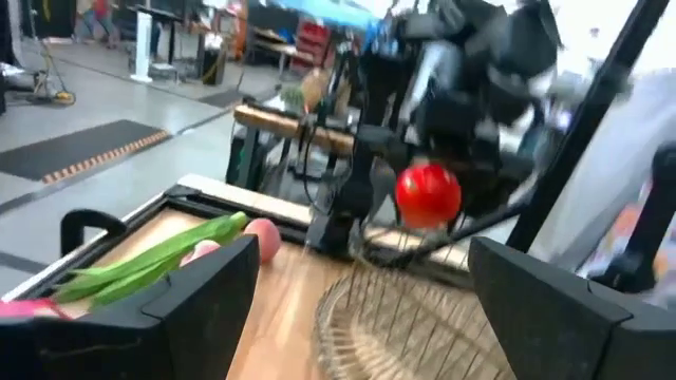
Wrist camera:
**Question:** Depth reading at the point at [423, 269]? (in m) Answer in a sentence.
**Answer:** From the lens, the point at [423, 269] is about 0.74 m away.

**Question:** Looking at this photo, what's the depth of the point at [16, 185]? (in m) Answer in a sentence.
**Answer:** Along the camera's viewing axis, the point at [16, 185] is 2.05 m out.

**Question:** At what distance from the camera does the point at [166, 270] appear? (in m) Answer in a sentence.
**Answer:** The picture puts the point at [166, 270] at a depth of 0.52 m.

**Question:** So how far away from us is the point at [64, 187] in this picture? (in m) Answer in a sentence.
**Answer:** The z-distance from the camera to the point at [64, 187] is 2.16 m.

